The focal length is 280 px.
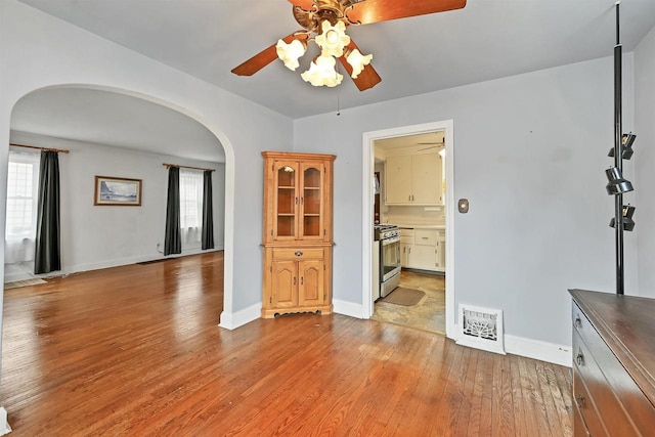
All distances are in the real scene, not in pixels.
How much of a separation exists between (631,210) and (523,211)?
3.37 ft

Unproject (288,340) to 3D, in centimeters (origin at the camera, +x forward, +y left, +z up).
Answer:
(275, 38, -118)

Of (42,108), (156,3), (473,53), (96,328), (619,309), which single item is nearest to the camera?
(619,309)

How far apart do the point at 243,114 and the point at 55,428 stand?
2.88m

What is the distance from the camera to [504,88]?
102 inches

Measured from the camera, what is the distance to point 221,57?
2.31 metres

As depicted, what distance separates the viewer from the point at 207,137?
5027mm

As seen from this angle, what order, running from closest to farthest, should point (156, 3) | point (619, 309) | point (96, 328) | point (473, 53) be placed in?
point (619, 309), point (156, 3), point (473, 53), point (96, 328)

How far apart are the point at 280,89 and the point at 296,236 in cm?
161

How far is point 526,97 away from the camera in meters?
2.50

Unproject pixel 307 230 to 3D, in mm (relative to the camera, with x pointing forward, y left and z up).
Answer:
(3473, 245, -151)

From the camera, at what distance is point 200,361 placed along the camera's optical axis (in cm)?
236

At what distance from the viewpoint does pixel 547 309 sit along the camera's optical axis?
7.96ft

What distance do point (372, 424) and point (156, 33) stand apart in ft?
9.65

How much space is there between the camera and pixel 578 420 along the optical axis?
1307 mm

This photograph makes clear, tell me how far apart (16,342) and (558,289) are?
489 centimetres

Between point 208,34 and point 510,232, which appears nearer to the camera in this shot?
point 208,34

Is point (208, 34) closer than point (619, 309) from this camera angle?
No

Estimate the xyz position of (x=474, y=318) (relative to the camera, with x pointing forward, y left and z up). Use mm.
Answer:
(2699, -1403, -958)

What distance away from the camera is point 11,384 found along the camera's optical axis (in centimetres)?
201

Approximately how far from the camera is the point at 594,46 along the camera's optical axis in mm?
2074

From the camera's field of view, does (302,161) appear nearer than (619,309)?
No

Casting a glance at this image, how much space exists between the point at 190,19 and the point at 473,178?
2.62 meters
